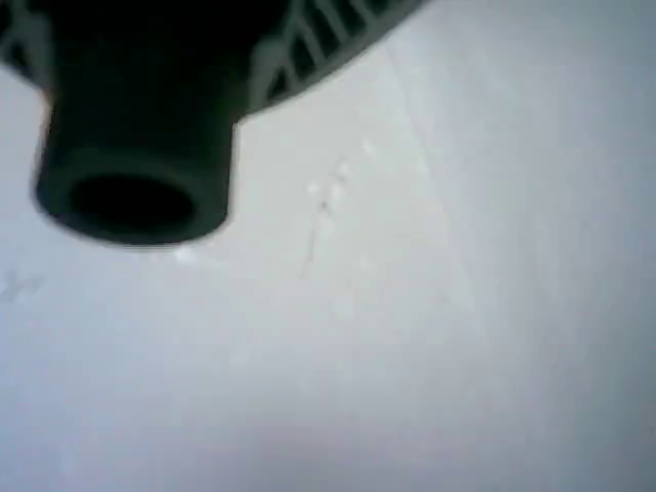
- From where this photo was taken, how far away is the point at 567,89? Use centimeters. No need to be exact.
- Roughly 18 cm
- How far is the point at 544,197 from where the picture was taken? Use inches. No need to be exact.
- Roughly 8 in
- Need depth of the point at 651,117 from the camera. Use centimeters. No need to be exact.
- Roughly 19 cm
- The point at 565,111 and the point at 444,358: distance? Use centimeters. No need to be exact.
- Roughly 13 cm
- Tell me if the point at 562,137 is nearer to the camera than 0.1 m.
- No
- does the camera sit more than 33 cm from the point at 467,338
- No
